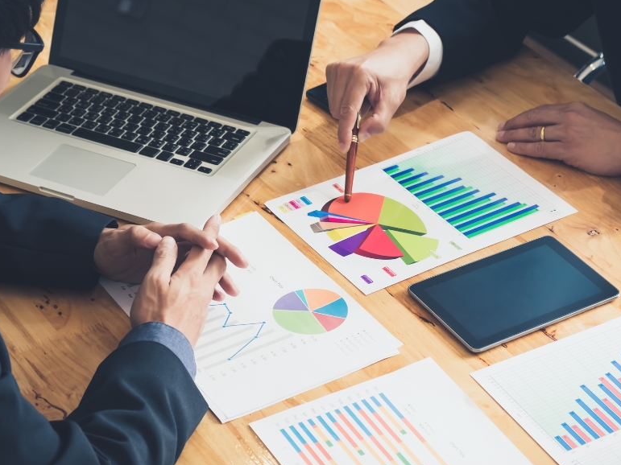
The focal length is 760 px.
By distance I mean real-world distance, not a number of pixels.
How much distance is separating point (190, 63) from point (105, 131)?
0.20m

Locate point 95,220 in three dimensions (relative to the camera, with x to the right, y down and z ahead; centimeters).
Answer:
(-32, -2, 112)

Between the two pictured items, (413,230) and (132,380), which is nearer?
(132,380)

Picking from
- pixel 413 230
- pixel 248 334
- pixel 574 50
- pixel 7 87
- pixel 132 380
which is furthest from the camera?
pixel 574 50

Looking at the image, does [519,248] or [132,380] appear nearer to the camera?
[132,380]

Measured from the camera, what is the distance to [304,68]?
1.30 m

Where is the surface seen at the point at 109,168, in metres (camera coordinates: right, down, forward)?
(-0.33, -0.11, 1.26)

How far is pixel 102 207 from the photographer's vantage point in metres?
1.19

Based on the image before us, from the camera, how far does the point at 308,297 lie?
42.3 inches

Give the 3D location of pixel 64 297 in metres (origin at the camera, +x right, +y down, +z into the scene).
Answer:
(-0.35, 0.09, 1.07)

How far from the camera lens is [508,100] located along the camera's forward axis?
1.54 meters

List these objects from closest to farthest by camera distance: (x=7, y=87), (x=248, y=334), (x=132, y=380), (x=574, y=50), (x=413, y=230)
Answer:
(x=132, y=380) < (x=248, y=334) < (x=413, y=230) < (x=7, y=87) < (x=574, y=50)

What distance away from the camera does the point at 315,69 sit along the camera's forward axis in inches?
63.1

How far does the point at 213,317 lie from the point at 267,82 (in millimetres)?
484

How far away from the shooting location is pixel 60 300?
1065 mm

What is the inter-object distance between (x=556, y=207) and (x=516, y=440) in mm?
507

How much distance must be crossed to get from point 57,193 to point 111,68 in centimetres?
31

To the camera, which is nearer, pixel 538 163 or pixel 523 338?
pixel 523 338

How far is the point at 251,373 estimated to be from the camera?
3.15 ft

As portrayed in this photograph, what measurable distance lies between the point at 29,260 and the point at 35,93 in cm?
45

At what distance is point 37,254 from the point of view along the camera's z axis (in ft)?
3.52

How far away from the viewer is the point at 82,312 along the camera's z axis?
3.43ft

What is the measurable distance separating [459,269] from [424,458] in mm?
342
